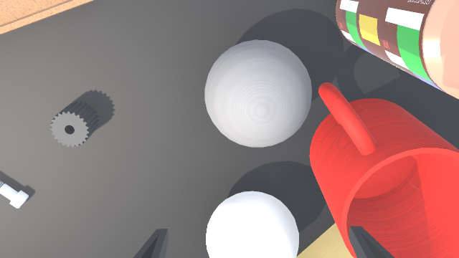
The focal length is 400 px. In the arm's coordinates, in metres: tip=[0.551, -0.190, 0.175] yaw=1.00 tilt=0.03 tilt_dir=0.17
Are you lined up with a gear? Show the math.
Gear: pixel (74, 124)
Going straight down, the gripper lands at: (245, 126)
Offset right in the image ≈ -0.112 m
Offset up in the image ≈ -0.010 m
Image right, in the arm's axes = (cos(yaw), sin(yaw)) = (cos(1.00), sin(1.00)) = (0.540, 0.841)
Image up, in the arm's axes = (-sin(yaw), cos(yaw)) = (-0.841, 0.540)
Move = offset right × image right + offset up × image up = -0.112 × (0.540, 0.841) + (-0.010) × (-0.841, 0.540) = (-0.052, -0.100) m
Goal = tip + move = (0.551, -0.190) + (-0.052, -0.100) = (0.499, -0.290) m
Length of the move = √((-0.052)² + (-0.100)²) = 0.113 m
Lined up (within 0.02 m)? 0.113 ≥ 0.02, so no
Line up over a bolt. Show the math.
Bolt: pixel (13, 195)
Going straight down, the gripper lands at: (245, 126)
Offset right in the image ≈ -0.175 m
Offset up in the image ≈ -0.071 m
Image right, in the arm's axes = (cos(yaw), sin(yaw)) = (cos(1.00), sin(1.00)) = (0.540, 0.841)
Image up, in the arm's axes = (-sin(yaw), cos(yaw)) = (-0.841, 0.540)
Move = offset right × image right + offset up × image up = -0.175 × (0.540, 0.841) + (-0.071) × (-0.841, 0.540) = (-0.035, -0.186) m
Goal = tip + move = (0.551, -0.190) + (-0.035, -0.186) = (0.516, -0.376) m
Length of the move = √((-0.035)² + (-0.186)²) = 0.189 m
Lined up before moving (within 0.02 m)? 0.189 ≥ 0.02, so no
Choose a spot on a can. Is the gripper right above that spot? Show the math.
Can: pixel (407, 36)
Going straight down, the gripper lands at: (245, 126)
Offset right in the image ≈ 0.062 m
Offset up in the image ≈ 0.055 m
Image right, in the arm's axes = (cos(yaw), sin(yaw)) = (cos(1.00), sin(1.00)) = (0.540, 0.841)
Image up, in the arm's axes = (-sin(yaw), cos(yaw)) = (-0.841, 0.540)
Move = offset right × image right + offset up × image up = 0.062 × (0.540, 0.841) + 0.055 × (-0.841, 0.540) = (-0.013, 0.082) m
Goal = tip + move = (0.551, -0.190) + (-0.013, 0.082) = (0.538, -0.108) m
Length of the move = √((-0.013)² + 0.082²) = 0.083 m
Lined up (within 0.02 m)? 0.083 ≥ 0.02, so no
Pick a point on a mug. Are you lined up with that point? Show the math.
Mug: pixel (398, 190)
Going straight down, the gripper lands at: (245, 126)
Offset right in the image ≈ 0.116 m
Offset up in the image ≈ -0.075 m
Image right, in the arm's axes = (cos(yaw), sin(yaw)) = (cos(1.00), sin(1.00)) = (0.540, 0.841)
Image up, in the arm's axes = (-sin(yaw), cos(yaw)) = (-0.841, 0.540)
Move = offset right × image right + offset up × image up = 0.116 × (0.540, 0.841) + (-0.075) × (-0.841, 0.540) = (0.126, 0.057) m
Goal = tip + move = (0.551, -0.190) + (0.126, 0.057) = (0.677, -0.133) m
Length of the move = √(0.126² + 0.057²) = 0.138 m
Lined up (within 0.02 m)? 0.138 ≥ 0.02, so no
